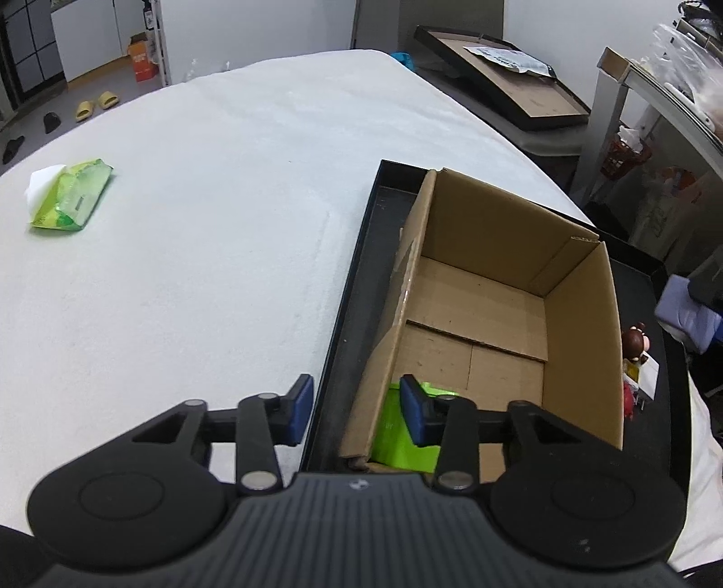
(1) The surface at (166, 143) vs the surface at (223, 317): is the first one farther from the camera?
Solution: Yep.
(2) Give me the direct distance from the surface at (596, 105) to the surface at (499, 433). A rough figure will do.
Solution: 53 centimetres.
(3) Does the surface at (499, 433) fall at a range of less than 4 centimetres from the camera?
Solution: Nope.
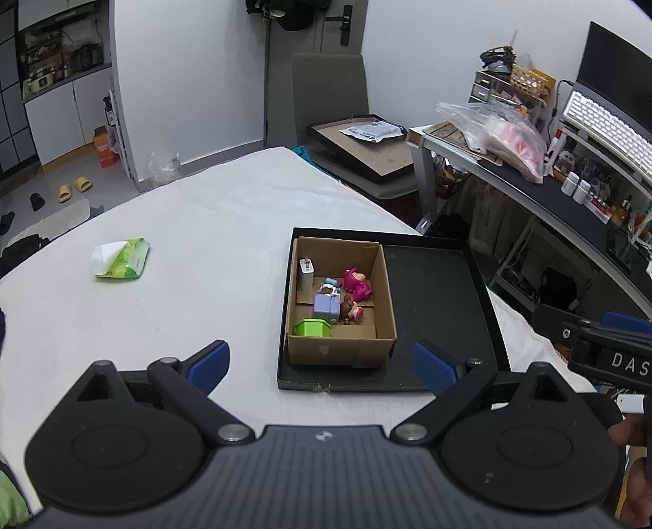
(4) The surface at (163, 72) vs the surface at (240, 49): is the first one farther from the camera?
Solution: Nope.
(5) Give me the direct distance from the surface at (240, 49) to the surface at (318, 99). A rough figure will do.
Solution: 86 centimetres.
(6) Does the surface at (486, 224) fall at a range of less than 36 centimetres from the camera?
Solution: Nope.
